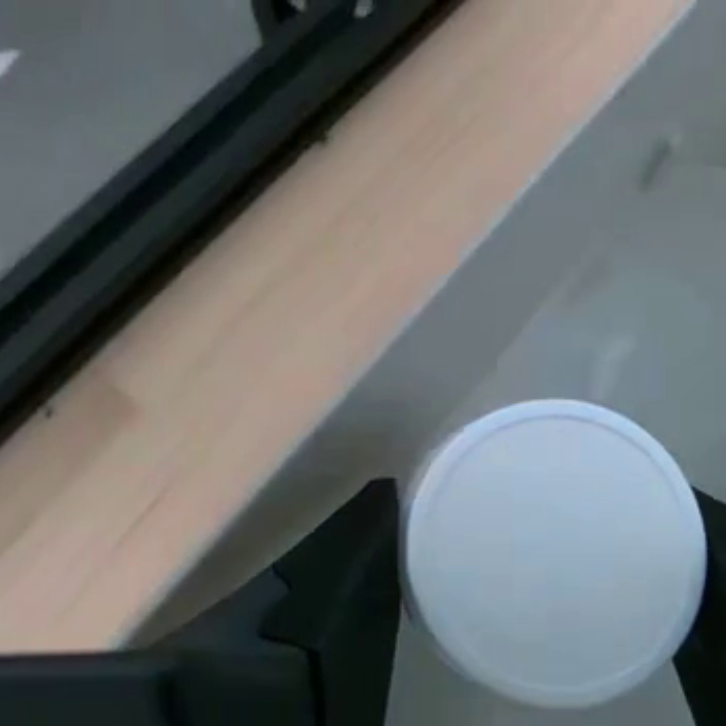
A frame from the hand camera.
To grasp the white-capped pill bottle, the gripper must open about 0.04 m.
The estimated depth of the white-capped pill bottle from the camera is 0.08 m.
